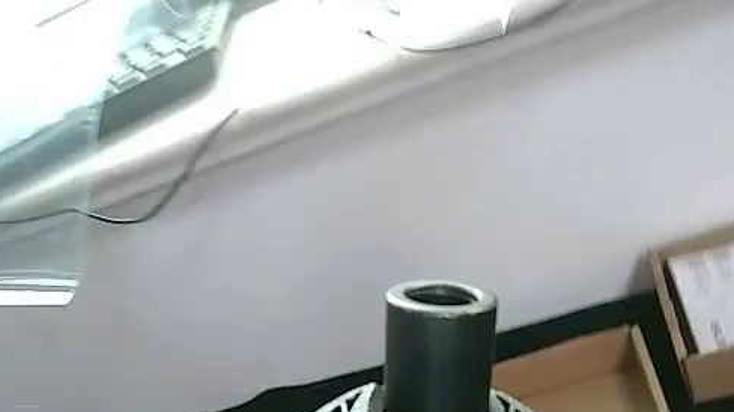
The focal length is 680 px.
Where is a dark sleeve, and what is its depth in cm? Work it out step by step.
Location: (439, 351)
Edge pixels: (383, 392), (488, 394)
Span in pixels = √((488 - 383)² + (394 - 392)²) = 105 px
Actual span ≈ 2.0 cm
Depth = focal length × actual span / span in pixels = 680 × 2.0 / 105 = 13.0 cm
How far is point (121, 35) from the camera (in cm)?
48.2
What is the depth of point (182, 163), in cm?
45.5
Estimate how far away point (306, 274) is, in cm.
54.0
